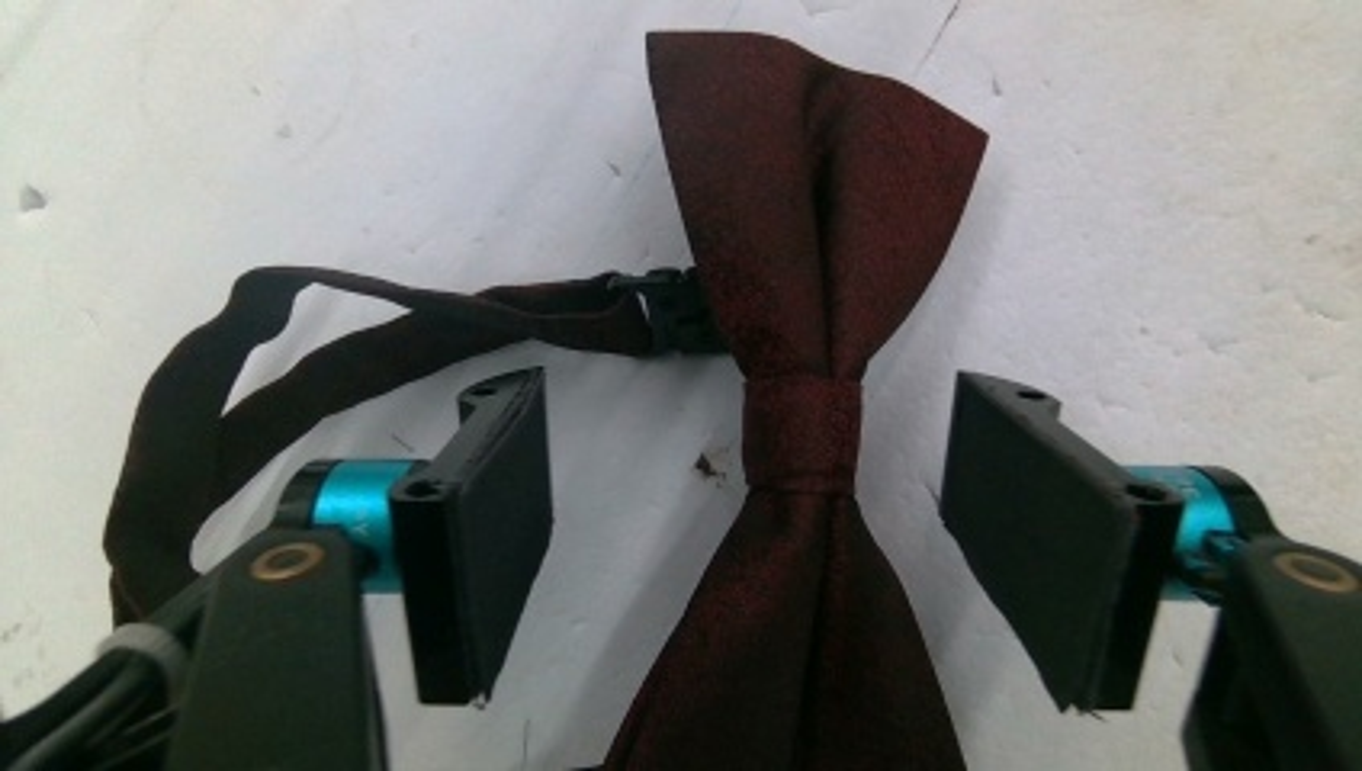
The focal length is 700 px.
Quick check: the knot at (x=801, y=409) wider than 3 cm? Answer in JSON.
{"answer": false}
